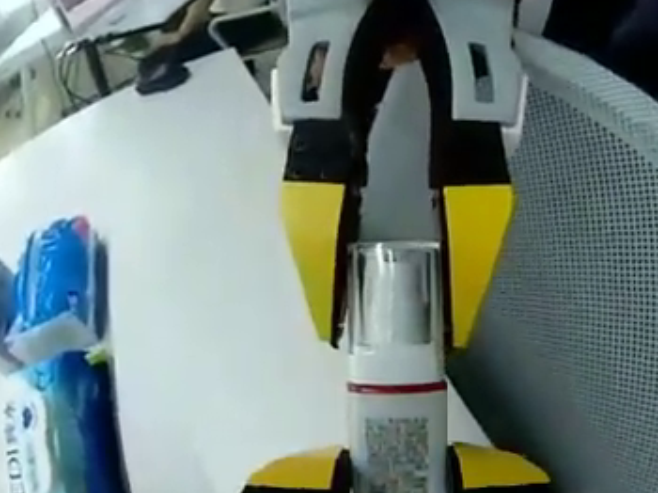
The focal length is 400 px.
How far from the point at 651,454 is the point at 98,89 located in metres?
1.235

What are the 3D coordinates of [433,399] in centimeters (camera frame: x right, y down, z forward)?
(2.7, 4.1, 9.8)

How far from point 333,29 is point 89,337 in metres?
0.319

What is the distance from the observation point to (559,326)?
8.81 inches

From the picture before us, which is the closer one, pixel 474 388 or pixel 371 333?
pixel 371 333

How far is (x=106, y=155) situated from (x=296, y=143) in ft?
1.673

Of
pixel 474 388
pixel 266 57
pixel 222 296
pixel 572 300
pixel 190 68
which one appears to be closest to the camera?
pixel 572 300

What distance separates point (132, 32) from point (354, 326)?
0.777 meters

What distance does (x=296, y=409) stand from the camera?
269 mm

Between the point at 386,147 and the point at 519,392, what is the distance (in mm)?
224

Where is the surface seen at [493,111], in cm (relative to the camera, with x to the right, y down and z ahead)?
(5.1, -4.4, 11.4)

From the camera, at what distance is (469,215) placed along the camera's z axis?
0.356 ft

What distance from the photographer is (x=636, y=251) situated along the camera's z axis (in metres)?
0.176

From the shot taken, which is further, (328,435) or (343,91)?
(328,435)

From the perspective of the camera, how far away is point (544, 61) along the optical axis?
7.93 inches

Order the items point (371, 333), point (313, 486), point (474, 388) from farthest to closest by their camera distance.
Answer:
point (474, 388) → point (371, 333) → point (313, 486)

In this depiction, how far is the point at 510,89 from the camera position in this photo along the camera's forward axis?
11.4 centimetres

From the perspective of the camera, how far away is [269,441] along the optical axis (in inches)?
10.05

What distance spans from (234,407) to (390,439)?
207 mm

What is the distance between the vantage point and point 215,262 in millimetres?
362

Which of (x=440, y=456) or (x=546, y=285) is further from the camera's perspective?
(x=546, y=285)

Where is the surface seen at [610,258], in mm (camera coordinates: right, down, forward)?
(162, 5, 190)

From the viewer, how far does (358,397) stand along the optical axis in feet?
0.337
